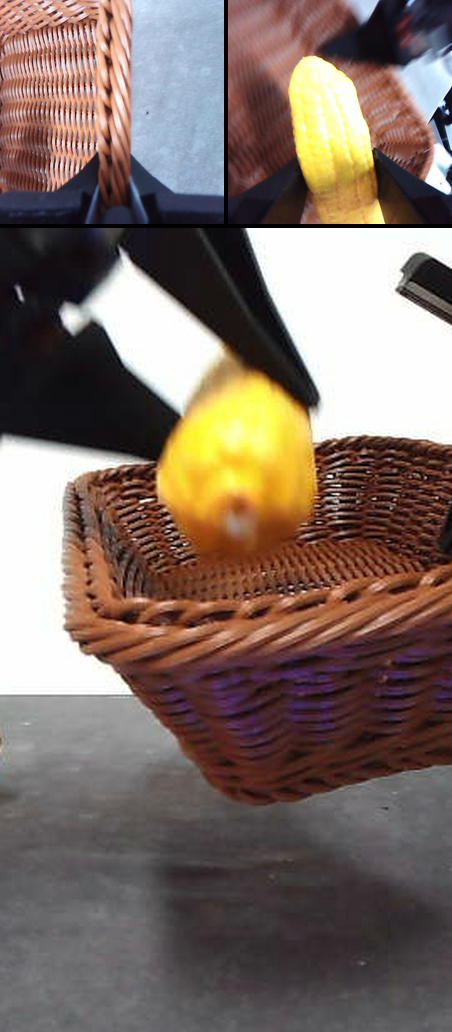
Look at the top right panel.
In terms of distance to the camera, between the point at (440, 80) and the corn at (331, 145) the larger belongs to the point at (440, 80).
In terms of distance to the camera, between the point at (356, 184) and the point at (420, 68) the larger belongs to the point at (420, 68).
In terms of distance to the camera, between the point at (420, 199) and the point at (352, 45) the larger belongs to the point at (352, 45).
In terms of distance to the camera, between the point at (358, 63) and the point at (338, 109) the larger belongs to the point at (358, 63).
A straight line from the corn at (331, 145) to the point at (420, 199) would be 2 inches long.
